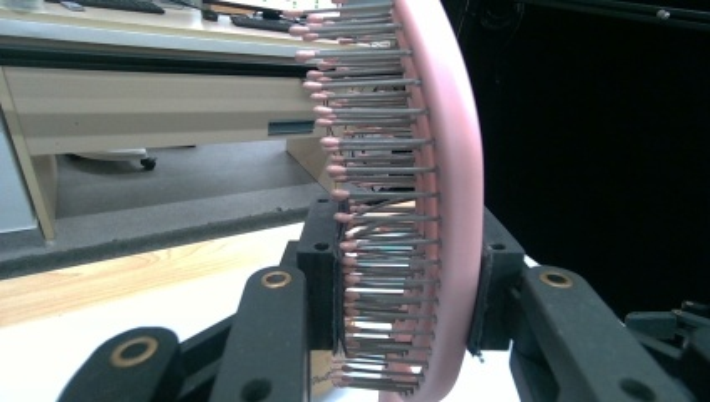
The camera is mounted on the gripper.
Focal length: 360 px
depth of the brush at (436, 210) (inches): 3
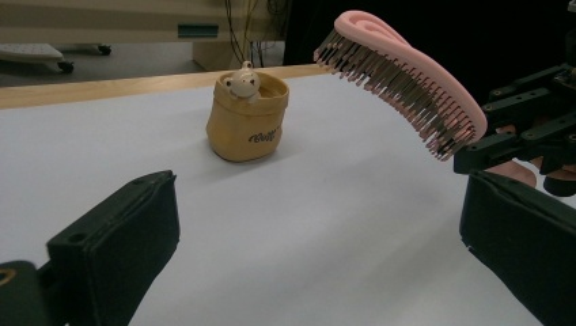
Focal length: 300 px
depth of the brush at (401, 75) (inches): 6
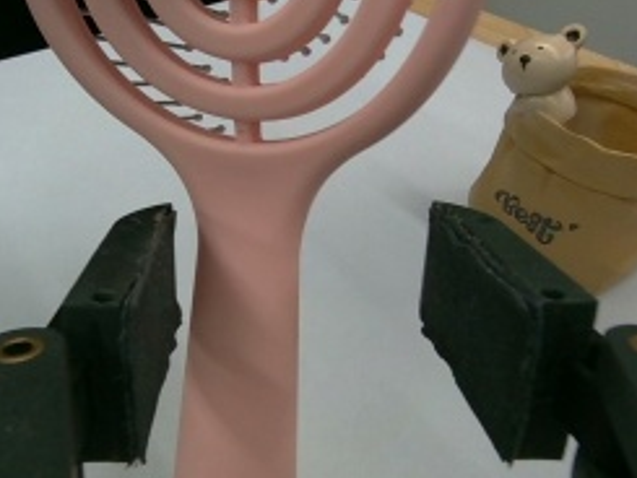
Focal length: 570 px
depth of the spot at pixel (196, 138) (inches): 4
